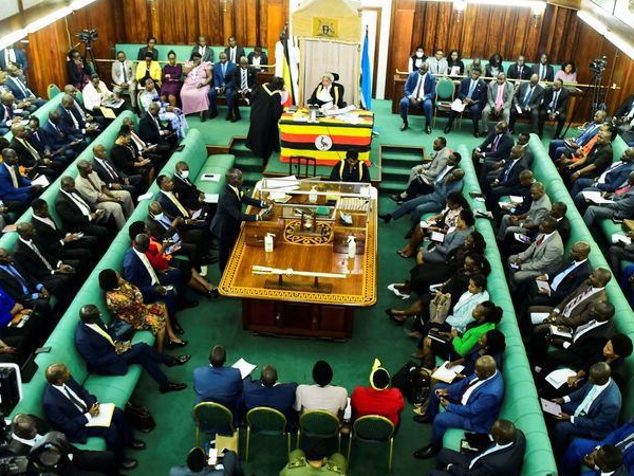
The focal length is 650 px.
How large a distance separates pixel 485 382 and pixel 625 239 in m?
3.73

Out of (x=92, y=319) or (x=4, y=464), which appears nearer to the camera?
(x=4, y=464)

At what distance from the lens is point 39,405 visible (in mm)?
5557

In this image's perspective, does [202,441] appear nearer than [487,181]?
Yes

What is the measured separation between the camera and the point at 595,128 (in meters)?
10.9

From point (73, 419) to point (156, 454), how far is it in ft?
3.23

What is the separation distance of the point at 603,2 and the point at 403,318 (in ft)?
28.4

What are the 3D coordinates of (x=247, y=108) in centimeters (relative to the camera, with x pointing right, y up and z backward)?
(-147, 274, -1375)

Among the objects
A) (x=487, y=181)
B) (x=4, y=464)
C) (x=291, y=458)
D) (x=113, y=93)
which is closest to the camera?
(x=4, y=464)

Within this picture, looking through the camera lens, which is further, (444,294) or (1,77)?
(1,77)

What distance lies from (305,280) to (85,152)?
4343 millimetres

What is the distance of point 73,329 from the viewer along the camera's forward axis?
626 centimetres

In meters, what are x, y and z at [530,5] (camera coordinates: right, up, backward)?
(4.62, 5.01, -14.13)

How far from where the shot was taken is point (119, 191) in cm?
933

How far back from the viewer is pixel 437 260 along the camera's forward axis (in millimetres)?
8242

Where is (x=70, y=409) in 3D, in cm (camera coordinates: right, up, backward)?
(-210, -146, -549)

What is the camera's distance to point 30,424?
4.76 metres

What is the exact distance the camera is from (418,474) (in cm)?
608

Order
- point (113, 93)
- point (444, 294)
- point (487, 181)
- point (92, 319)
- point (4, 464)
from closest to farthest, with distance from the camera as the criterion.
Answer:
point (4, 464) → point (92, 319) → point (444, 294) → point (487, 181) → point (113, 93)

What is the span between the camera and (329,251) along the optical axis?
799 cm

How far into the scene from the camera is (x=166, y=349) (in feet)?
24.6

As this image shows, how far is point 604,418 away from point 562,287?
2.10 m

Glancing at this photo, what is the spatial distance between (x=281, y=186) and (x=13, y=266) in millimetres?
3462
